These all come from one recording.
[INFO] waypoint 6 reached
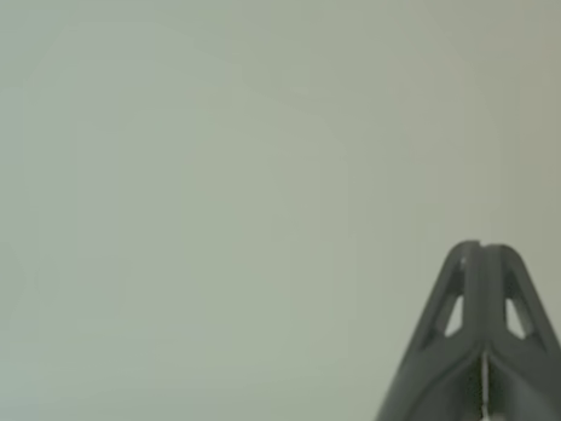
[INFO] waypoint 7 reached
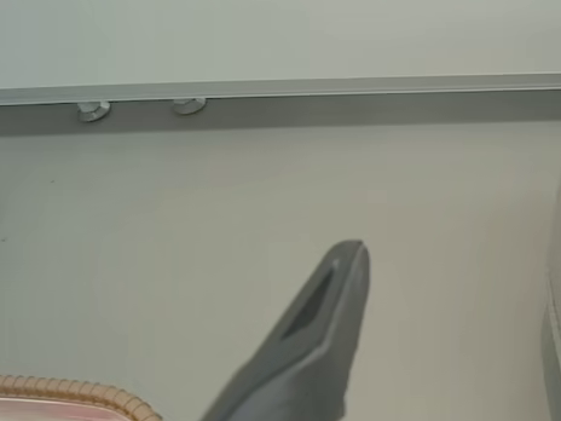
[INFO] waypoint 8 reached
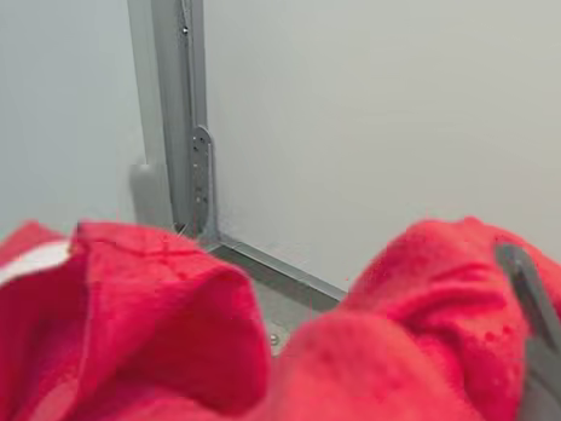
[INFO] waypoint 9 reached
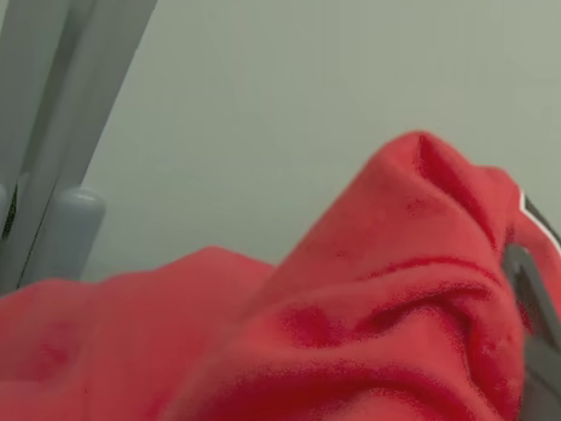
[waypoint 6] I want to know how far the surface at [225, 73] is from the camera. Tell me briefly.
Maybe 64.4 cm.
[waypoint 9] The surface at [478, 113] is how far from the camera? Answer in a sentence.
The camera is 58.0 cm from the surface at [478, 113].
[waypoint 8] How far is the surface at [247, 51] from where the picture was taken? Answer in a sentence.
It's roughly 75.6 cm from the lens.
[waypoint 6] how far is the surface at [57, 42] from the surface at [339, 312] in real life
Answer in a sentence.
It comes to 42.4 cm.
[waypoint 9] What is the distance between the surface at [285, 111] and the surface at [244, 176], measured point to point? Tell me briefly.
Close to 8.1 cm.
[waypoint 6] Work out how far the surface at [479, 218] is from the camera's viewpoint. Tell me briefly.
68.0 cm or so.
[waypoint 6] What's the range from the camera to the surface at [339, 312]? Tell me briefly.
77.4 cm or so.
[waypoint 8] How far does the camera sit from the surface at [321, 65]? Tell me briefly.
Roughly 69.2 cm.
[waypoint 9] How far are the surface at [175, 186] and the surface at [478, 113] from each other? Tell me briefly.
29.8 cm
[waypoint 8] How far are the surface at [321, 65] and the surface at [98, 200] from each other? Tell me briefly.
About 28.4 cm, straight-line.
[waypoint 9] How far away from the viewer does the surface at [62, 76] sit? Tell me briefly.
Around 50.1 cm.
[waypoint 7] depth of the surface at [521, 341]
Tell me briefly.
Roughly 45.9 cm from the viewpoint.
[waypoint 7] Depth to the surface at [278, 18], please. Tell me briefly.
Depth: 58.1 cm.
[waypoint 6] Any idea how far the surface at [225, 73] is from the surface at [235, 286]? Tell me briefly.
About 26.3 cm apart.
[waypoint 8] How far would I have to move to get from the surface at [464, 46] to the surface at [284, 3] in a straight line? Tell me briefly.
22.4 cm
